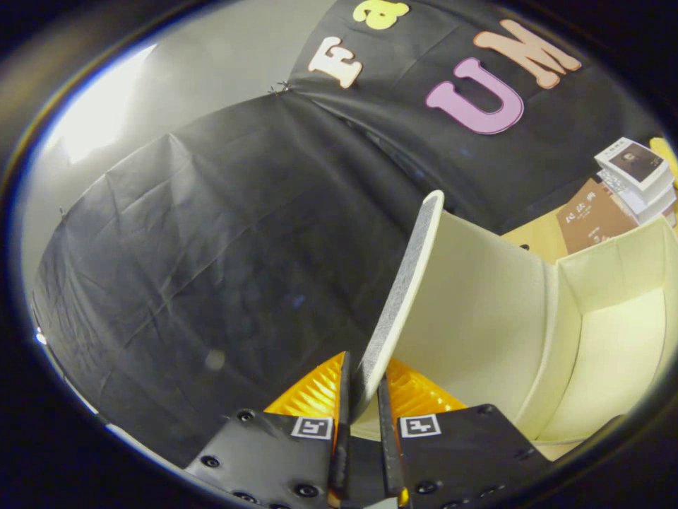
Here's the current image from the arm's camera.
Along the viewing direction, how far away is the point at [289, 120]? About 88.0 cm
What's the depth to the point at [443, 181]? About 87.0 cm
What's the difference between how far the point at [392, 246] is and how far the point at [320, 283] is from the camera? About 11.3 cm
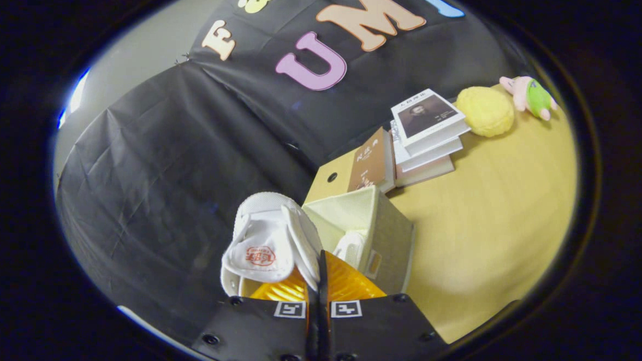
Along the viewing direction, how far away is the point at [344, 79]? About 72.6 cm
What's the depth to the point at [185, 146]? About 69.5 cm
What's the difference between how far the point at [291, 178] is and how far the point at [371, 289] is from the camera? About 94.7 cm
